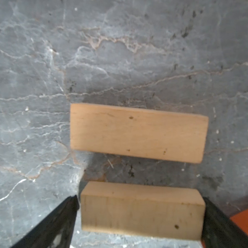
Input: whats the distance to the tan block at (x=142, y=211) from the gripper fingers
Output: Approx. 17 millimetres.
